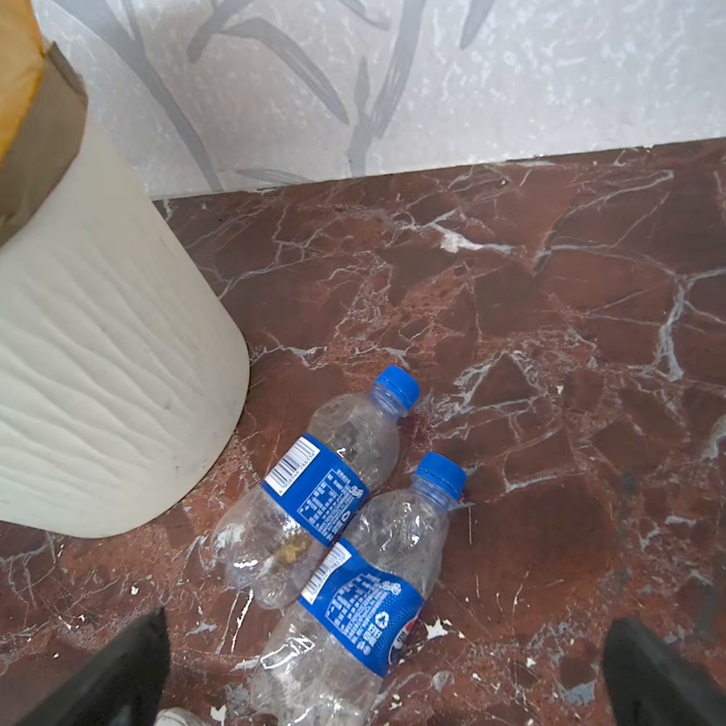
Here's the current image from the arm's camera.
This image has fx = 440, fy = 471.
**Question:** How far away from the fingertips is the bottle at (275,535)? A rough figure will do.
**Answer:** Roughly 17 cm

**Question:** How far does the white label at (301,453) sit to either side of the jaws? A rough figure will do.
**Answer:** Left: 4 cm

**Question:** how much further does the gripper need to advance to be level with the white label at (301,453)
A rough figure will do.
**Answer:** Roughly 16 cm

